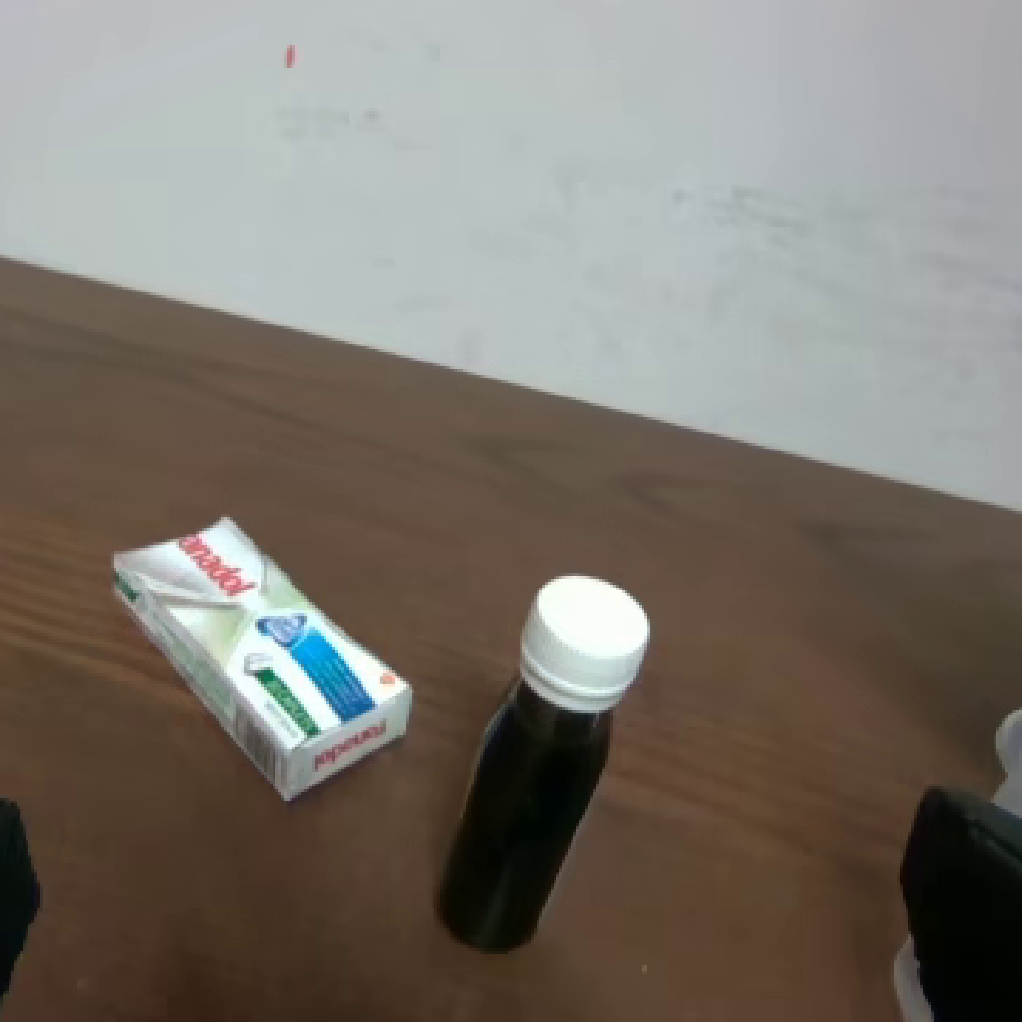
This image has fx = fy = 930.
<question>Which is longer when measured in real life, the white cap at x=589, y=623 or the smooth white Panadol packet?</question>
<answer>smooth white Panadol packet</answer>
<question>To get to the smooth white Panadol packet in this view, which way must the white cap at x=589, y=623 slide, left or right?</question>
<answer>left</answer>
